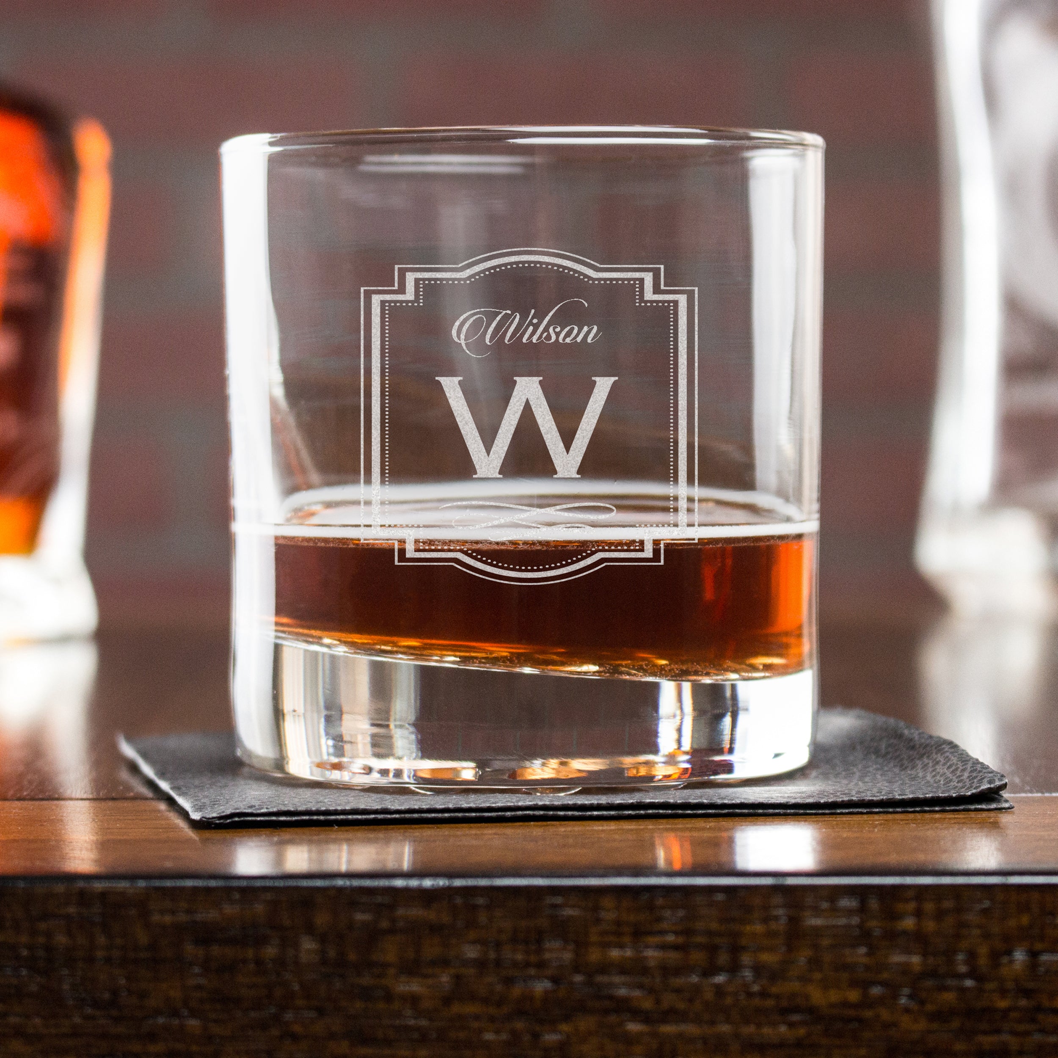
The glass rim located at (x=529, y=138) is how far from the camera?

32.6 cm.

Depth to the glass bottom located at (x=524, y=726), please.

32.5 cm.

Camera-to-amber whiskey liquid located at (x=567, y=615) range?

32.7 cm.

How far is the square coaster located at (x=823, y=785) from where the picture was taken?

33.5 cm.

How far from the whiskey glass located at (x=523, y=455) is the glass rim located at (x=529, y=138)?

4.4 cm.

How far off is the point at (x=301, y=569) from the square coaster located at (x=823, y=785)?

8.1 cm.

What is the depth value of the whiskey glass located at (x=523, y=455)?

32.9 cm.

